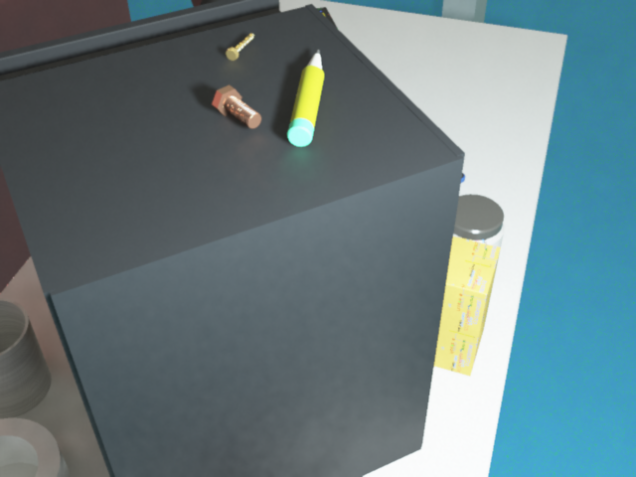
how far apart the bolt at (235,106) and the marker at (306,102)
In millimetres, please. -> ~51 mm
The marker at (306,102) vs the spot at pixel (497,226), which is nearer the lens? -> The marker at (306,102), I think.
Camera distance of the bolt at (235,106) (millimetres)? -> The bolt at (235,106) sits about 569 mm away.
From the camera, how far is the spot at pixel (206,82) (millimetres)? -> Maybe 616 mm.
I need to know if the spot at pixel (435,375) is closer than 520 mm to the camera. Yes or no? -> no
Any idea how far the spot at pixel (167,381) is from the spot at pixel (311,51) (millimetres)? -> It's about 283 mm.
